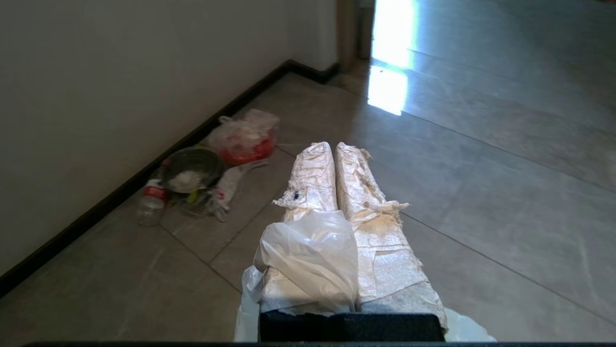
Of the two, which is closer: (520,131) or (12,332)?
(12,332)

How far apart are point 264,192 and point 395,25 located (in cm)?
112.8

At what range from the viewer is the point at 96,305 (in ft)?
2.57

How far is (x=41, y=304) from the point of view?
0.80 meters

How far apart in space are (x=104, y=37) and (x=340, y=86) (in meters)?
0.80

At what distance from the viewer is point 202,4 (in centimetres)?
94.0

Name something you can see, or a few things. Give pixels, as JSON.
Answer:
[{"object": "thin white trash bag", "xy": [309, 263]}]

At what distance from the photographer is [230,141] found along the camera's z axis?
997mm

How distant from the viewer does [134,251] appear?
87.4 centimetres

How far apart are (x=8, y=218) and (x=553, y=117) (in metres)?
1.57

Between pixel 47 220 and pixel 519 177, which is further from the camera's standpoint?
pixel 519 177

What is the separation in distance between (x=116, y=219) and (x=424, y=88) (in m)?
1.12

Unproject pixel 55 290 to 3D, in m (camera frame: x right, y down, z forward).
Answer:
(-0.629, 0.292, 0.815)

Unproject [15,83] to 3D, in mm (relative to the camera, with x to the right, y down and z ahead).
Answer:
(-598, -185, 668)

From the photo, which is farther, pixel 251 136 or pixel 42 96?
pixel 251 136

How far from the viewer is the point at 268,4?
1.14m

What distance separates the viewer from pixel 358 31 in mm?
1314

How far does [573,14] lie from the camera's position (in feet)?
5.14
